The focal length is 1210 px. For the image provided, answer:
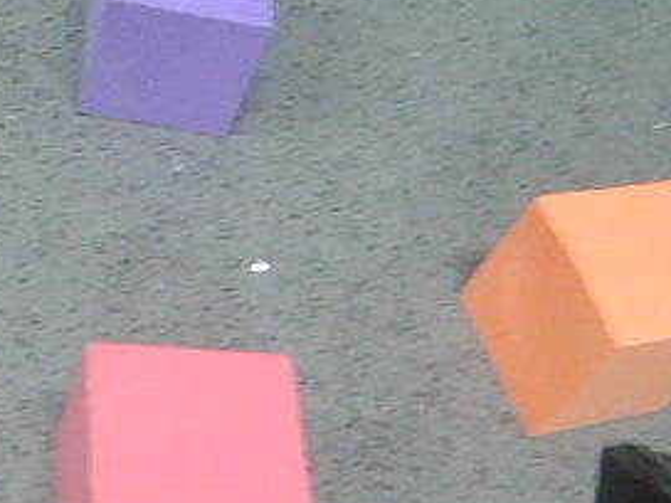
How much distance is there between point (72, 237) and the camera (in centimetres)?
42.2

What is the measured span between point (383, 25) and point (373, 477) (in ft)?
0.73

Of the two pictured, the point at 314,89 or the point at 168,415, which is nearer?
the point at 168,415

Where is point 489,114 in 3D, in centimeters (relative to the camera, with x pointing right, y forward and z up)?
(6.5, 53.4, 5.9)

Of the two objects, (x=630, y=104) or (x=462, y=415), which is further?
(x=630, y=104)

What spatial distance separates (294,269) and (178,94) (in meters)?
0.08

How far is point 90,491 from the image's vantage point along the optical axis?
304 millimetres

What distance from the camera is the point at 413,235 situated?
0.48 meters

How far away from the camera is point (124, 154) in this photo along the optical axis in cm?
45.2

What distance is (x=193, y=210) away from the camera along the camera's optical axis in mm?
447

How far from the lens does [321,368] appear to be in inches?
16.73

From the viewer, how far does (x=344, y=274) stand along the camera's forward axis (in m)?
0.45

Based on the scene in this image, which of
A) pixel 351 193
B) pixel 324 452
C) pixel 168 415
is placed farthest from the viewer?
pixel 351 193

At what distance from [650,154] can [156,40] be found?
0.769 ft

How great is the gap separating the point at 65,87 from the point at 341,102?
0.381 ft

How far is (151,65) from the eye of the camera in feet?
1.44

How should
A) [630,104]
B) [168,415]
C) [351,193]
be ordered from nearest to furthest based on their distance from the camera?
[168,415] → [351,193] → [630,104]

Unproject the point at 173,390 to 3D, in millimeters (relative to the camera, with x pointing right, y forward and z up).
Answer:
(-44, 328, -38)

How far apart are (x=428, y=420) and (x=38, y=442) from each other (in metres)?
0.14

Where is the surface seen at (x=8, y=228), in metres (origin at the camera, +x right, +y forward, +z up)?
(-0.114, 0.415, 0.008)

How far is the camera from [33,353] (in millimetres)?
388
